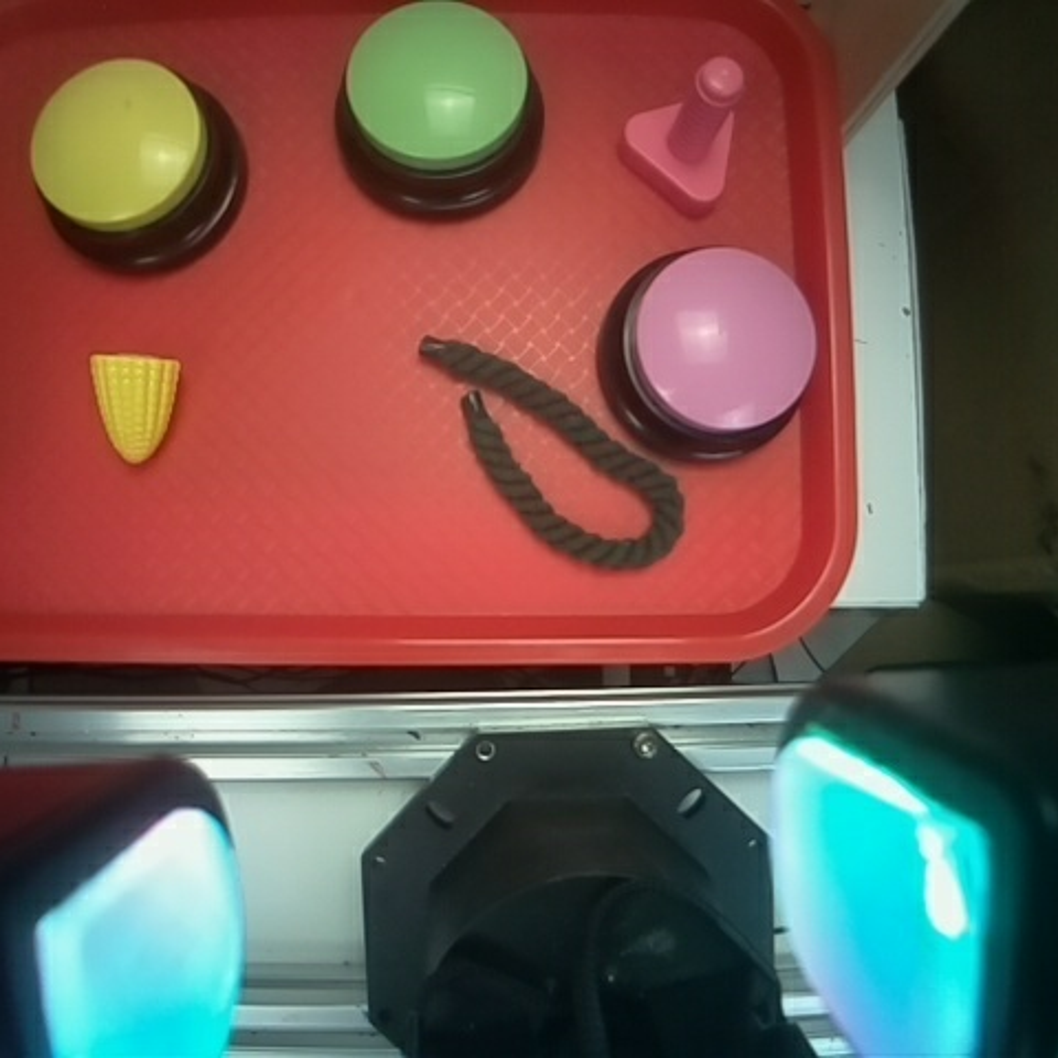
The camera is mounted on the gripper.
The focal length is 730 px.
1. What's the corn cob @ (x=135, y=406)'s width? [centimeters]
About 2.8 cm
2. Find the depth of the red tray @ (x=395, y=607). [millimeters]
About 303 mm
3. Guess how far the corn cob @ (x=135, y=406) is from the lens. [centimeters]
About 28.4 cm
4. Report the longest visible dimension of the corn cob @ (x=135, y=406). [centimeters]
About 4.3 cm
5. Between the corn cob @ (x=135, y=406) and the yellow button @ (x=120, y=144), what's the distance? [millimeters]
About 102 mm
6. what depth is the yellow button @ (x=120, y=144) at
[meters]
About 0.270 m
